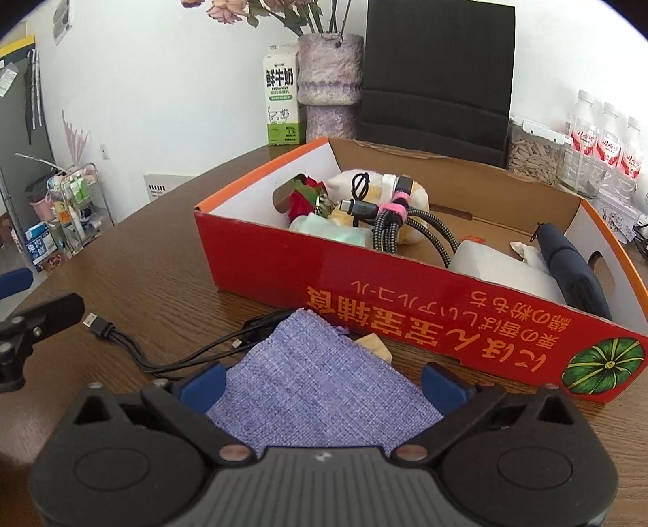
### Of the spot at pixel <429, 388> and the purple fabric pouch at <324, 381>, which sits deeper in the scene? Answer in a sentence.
My answer is the purple fabric pouch at <324, 381>.

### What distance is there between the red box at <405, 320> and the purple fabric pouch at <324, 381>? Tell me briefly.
0.057 m

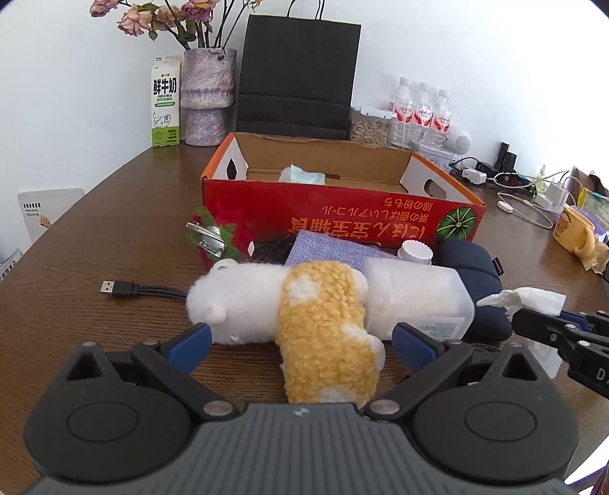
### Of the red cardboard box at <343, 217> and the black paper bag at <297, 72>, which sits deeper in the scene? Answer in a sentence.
My answer is the black paper bag.

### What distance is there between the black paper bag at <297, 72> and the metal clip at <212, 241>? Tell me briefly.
0.500 m

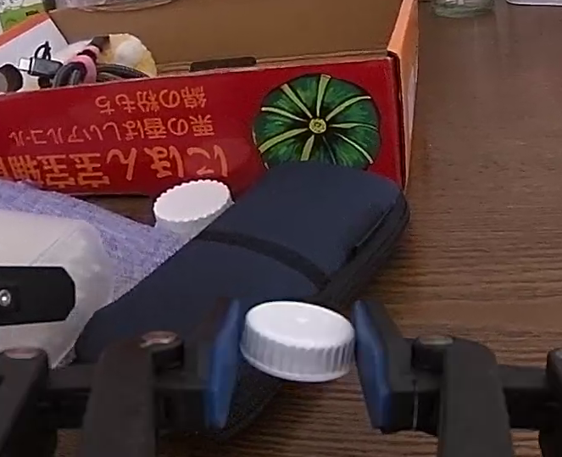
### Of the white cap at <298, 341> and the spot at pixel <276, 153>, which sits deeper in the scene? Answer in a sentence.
My answer is the spot at pixel <276, 153>.

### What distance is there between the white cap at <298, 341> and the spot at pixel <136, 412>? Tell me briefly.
0.051 m

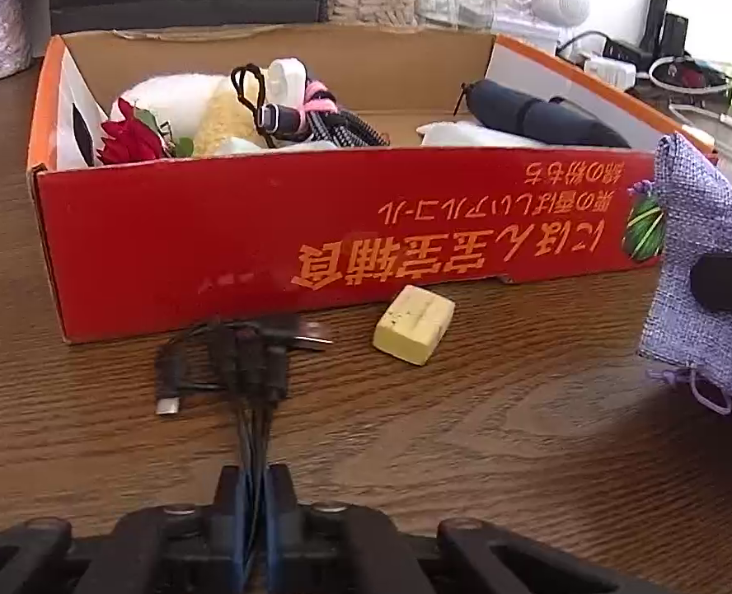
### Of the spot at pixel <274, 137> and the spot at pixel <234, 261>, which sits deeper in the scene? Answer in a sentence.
My answer is the spot at pixel <274, 137>.

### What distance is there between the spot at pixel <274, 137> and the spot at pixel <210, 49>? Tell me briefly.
0.159 m

